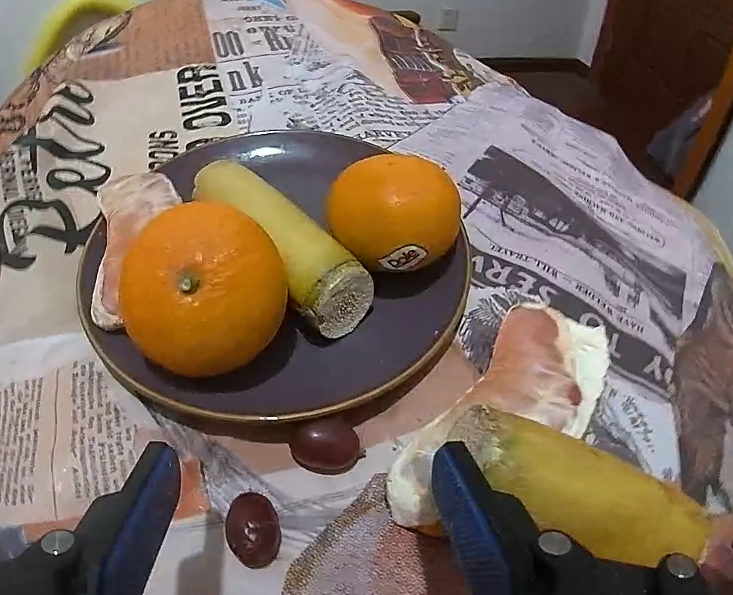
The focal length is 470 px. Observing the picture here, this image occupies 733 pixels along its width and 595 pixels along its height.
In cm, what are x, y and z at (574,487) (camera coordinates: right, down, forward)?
(5.9, 5.1, 11.2)

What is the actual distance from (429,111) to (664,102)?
194.4 centimetres

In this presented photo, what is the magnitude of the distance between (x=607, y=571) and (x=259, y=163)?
0.264 metres

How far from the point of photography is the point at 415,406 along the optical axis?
18.4 cm

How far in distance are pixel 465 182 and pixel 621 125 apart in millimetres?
1901

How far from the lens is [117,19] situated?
44.4cm

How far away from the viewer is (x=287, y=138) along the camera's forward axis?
280 mm

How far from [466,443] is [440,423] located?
46mm

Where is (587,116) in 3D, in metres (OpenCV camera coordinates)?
(0.950, -0.769, 1.710)

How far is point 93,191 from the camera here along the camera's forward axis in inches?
11.07

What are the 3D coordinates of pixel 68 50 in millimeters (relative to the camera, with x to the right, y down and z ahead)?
(-356, -320, 433)

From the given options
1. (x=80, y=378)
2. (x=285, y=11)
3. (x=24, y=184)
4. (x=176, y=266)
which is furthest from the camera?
(x=285, y=11)

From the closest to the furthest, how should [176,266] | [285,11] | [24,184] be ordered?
[176,266]
[24,184]
[285,11]

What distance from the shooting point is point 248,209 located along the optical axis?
0.209 m

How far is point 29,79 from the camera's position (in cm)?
46.2

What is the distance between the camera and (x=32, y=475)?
13.8cm

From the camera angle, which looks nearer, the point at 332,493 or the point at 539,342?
the point at 332,493

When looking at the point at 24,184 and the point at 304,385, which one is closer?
the point at 304,385

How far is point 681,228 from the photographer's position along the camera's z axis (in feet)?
1.017

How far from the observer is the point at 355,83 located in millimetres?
379

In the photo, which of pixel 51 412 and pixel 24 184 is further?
pixel 24 184

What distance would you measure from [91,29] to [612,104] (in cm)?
213.2

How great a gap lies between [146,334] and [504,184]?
0.234 metres
